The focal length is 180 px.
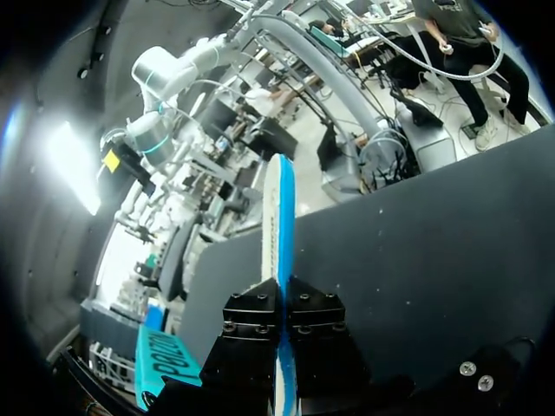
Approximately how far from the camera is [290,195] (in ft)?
0.368

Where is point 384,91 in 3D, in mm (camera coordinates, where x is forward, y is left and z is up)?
(1442, -1106, 1327)

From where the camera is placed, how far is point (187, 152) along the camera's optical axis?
166.7 centimetres

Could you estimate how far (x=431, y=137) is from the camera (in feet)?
1.867

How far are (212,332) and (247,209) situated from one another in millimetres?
1969

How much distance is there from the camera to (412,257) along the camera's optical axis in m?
0.144

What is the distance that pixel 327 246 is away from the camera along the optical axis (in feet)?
0.780

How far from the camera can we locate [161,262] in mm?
2288

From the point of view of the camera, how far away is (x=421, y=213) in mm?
154

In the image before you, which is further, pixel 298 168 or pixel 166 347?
pixel 298 168

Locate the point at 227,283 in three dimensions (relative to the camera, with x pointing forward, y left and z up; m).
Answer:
(0.396, 0.130, -0.166)

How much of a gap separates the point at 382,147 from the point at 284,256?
965 millimetres

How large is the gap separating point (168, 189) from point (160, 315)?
4.499 ft

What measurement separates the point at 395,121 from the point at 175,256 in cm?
181.2

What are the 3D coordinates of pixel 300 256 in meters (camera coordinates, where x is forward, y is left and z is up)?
(0.267, -0.026, -0.064)

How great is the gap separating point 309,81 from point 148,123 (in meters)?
0.956

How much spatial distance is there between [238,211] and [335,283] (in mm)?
2274

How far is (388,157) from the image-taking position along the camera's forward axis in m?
0.857

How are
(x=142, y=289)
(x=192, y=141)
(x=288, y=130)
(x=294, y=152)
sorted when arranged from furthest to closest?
(x=142, y=289) → (x=288, y=130) → (x=294, y=152) → (x=192, y=141)

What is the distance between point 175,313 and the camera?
1.009 metres

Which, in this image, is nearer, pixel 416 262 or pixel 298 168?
pixel 416 262

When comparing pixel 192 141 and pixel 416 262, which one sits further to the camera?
pixel 192 141

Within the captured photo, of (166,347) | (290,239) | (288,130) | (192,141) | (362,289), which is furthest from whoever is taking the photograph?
(288,130)
